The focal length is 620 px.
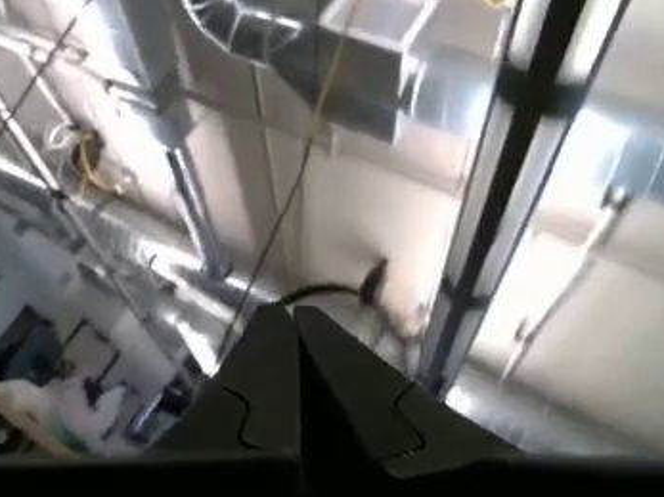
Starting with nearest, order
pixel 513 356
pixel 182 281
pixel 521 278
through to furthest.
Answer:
1. pixel 521 278
2. pixel 513 356
3. pixel 182 281

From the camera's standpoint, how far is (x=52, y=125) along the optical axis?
16.142 feet

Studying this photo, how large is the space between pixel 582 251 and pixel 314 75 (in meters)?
1.758

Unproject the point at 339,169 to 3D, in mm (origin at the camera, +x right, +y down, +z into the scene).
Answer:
(35, -495, 3893)

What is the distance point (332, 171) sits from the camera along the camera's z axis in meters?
3.948

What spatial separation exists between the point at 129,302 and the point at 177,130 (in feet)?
7.278

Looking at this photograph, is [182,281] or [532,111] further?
[182,281]

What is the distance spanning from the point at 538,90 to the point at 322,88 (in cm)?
111.7

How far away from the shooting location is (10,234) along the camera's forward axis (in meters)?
5.409

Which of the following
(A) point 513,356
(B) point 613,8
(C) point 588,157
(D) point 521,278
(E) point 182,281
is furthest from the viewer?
(E) point 182,281

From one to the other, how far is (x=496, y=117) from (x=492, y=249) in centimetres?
66.2

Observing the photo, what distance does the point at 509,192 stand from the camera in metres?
2.015

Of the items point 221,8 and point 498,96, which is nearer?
point 498,96

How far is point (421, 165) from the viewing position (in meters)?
3.506

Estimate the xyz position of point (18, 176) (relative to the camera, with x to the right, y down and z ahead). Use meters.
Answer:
(-2.842, -0.650, 5.260)

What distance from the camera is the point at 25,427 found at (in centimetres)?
272.9

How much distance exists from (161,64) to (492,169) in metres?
2.474

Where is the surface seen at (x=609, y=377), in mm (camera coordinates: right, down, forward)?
(1707, 802, 4175)

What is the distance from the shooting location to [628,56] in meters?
2.205

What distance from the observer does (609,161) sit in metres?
2.275

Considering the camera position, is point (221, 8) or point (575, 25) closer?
point (575, 25)

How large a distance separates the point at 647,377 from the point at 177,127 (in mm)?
3324

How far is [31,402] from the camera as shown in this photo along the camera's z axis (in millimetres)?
2941
